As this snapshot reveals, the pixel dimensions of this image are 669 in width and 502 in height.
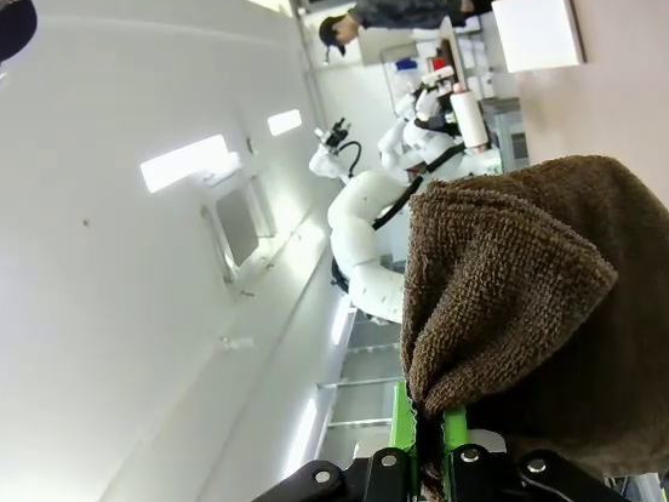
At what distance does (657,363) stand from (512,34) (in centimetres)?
54.6

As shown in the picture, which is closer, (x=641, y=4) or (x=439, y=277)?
(x=439, y=277)

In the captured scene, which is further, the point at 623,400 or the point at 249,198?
the point at 249,198

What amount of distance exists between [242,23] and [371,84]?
223.2cm

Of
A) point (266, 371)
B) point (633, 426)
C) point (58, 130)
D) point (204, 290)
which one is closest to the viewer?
point (633, 426)

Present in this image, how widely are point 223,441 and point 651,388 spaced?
9.076ft

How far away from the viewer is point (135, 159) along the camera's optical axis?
2.313 metres

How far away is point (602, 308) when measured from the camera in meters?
0.119

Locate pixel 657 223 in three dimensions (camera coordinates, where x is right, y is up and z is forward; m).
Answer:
(0.105, 0.011, 0.118)

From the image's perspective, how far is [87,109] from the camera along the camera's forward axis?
197.9 centimetres

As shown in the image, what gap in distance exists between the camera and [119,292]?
6.645 ft

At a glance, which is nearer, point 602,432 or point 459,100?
point 602,432

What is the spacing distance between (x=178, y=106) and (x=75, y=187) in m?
1.202

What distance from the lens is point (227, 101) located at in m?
3.522

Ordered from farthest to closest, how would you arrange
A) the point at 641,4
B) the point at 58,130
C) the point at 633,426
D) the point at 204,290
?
the point at 204,290 → the point at 58,130 → the point at 641,4 → the point at 633,426

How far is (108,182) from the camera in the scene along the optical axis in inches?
82.07

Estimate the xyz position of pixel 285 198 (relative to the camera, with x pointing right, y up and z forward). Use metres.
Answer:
(-0.482, 0.521, 4.312)

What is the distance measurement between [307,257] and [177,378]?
241.9 cm

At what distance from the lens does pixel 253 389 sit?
9.856 ft

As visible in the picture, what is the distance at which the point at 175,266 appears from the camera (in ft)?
8.220

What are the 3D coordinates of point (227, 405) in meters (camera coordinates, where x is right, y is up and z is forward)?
(-0.695, -0.986, 2.667)

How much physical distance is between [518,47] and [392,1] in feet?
6.322

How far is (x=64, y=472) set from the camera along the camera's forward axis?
1417mm
